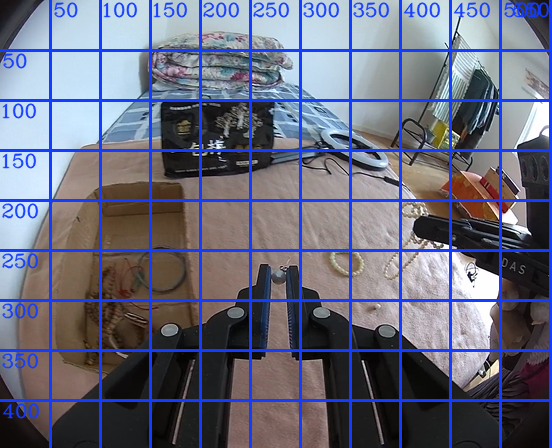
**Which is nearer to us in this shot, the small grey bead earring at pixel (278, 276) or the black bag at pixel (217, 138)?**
The small grey bead earring

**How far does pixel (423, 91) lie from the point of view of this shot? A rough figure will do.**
1609 mm

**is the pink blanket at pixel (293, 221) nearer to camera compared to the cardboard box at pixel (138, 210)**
No

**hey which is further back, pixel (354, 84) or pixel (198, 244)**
Pixel (354, 84)

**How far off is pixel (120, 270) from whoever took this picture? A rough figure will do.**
231 mm

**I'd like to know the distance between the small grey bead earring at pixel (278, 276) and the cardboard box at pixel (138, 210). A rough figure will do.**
294 mm

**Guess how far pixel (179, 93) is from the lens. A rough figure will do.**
815 mm

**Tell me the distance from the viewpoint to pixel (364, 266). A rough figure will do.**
341 mm

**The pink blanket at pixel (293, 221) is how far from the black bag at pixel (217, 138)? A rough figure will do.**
221 mm

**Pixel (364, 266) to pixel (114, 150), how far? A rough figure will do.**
616 mm

